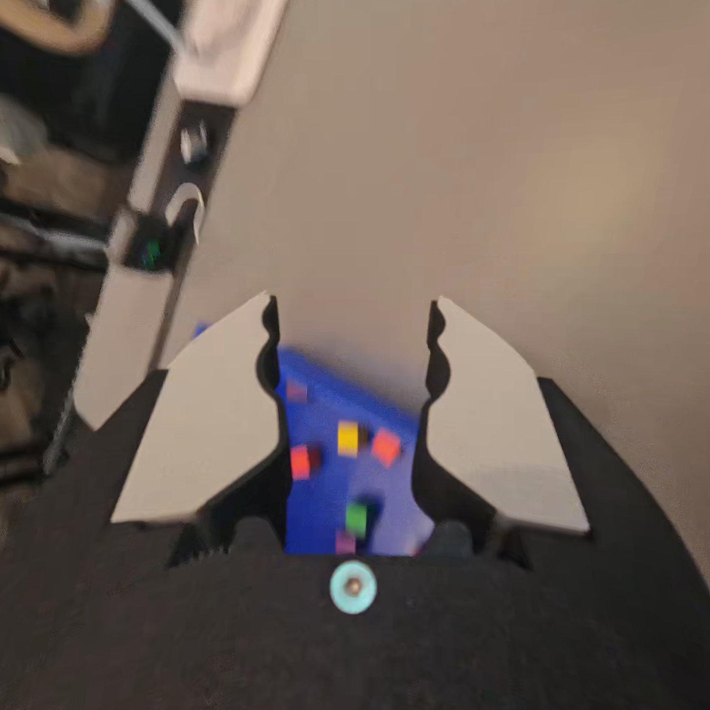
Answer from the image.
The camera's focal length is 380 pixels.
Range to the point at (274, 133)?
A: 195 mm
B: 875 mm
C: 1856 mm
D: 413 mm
D

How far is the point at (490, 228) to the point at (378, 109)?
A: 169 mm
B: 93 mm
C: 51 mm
A

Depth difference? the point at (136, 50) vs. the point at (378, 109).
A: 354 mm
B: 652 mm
B

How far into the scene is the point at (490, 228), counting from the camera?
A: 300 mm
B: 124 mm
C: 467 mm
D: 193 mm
A

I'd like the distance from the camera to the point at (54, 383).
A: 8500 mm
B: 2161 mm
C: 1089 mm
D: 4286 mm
B

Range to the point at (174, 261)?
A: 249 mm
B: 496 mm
B

